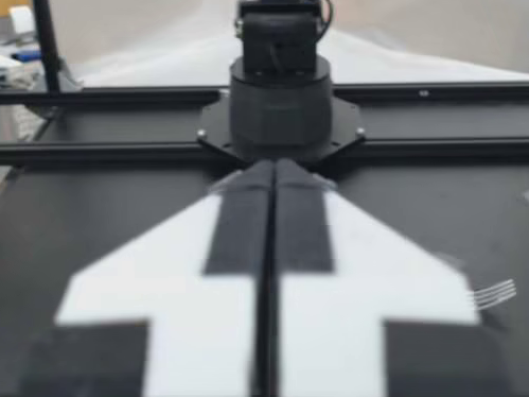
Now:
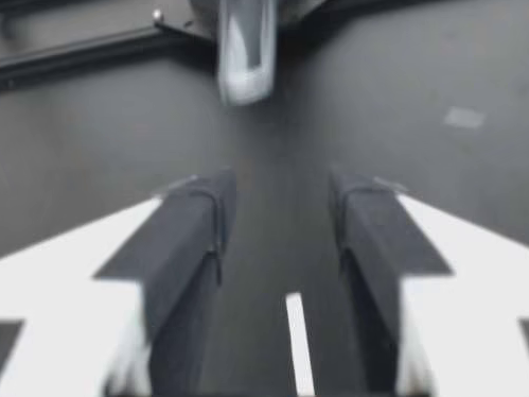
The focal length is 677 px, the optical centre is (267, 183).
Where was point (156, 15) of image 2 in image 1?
[200, 133]
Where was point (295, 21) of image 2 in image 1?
[316, 160]
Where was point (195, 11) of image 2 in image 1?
[233, 136]
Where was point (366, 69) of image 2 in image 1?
[368, 209]
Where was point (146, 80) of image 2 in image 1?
[182, 184]
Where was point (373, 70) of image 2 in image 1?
[374, 211]
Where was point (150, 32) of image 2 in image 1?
[192, 146]
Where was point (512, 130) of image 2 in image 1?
[481, 278]
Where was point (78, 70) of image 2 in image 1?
[124, 165]
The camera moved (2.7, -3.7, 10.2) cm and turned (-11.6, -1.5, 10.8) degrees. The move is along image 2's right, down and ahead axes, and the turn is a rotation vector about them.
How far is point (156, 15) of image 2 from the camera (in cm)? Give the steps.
Same point in image 1: (200, 133)
Lens distortion: small
Corrected for the turn = (200, 133) rotated by (11.6, 1.5, -10.8) degrees = (194, 5)
Disparity in x = 194 − 156 = 38 px
Pixels from centre = 194 − 267 = -73 px
Depth = (focal length × move right − pixels from centre × move ahead) ÷ disparity = (677 × 2.7 − (-73) × 10.2) ÷ 38 = (1827.9 − (-744.6)) ÷ 38 = 2572.5 ÷ 38 = 67.7 cm
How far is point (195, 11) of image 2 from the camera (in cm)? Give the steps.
Same point in image 1: (233, 136)
Lens distortion: small
Corrected for the turn = (233, 136) rotated by (11.6, 1.5, -10.8) degrees = (228, 1)
Disparity in x = 228 − 195 = 33 px
Pixels from centre = 228 − 267 = -39 px
Depth = (focal length × move right − pixels from centre × move ahead) ÷ disparity = (677 × 2.7 − (-39) × 10.2) ÷ 33 = (1827.9 − (-397.8)) ÷ 33 = 2225.7 ÷ 33 = 67.4 cm
